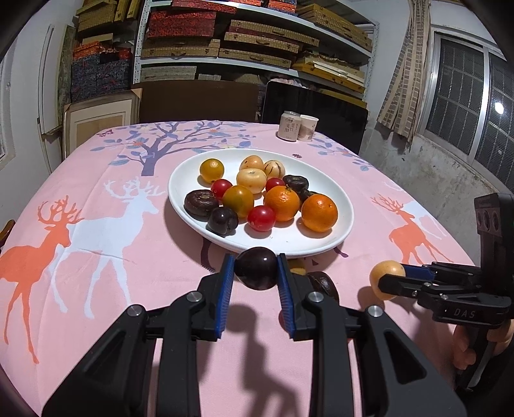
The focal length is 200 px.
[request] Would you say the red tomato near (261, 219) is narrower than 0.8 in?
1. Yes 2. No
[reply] 2. No
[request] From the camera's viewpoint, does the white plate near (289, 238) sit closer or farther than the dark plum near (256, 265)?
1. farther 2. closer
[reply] 1. farther
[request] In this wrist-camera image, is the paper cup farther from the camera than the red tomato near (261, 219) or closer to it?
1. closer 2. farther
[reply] 2. farther
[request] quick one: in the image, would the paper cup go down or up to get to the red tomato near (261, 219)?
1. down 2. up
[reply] 1. down
